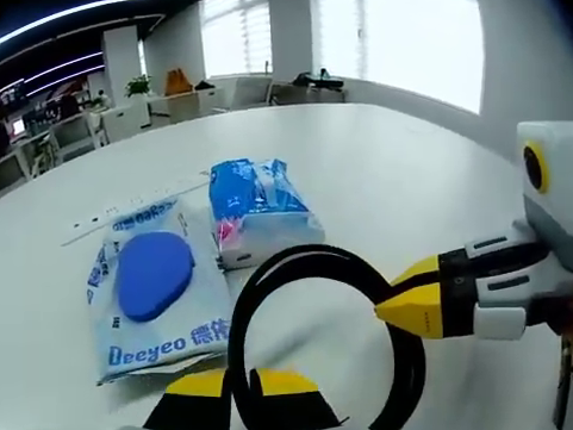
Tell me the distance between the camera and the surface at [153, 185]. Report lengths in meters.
0.39 m
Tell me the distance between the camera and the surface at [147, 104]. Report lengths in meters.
2.37 m
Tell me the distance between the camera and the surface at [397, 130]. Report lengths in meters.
0.88 m
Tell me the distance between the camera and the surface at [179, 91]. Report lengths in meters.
2.67 m
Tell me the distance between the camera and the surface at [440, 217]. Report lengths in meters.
0.35 m
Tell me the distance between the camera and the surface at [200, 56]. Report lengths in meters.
3.46 m
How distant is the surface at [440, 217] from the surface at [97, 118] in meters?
2.78 m
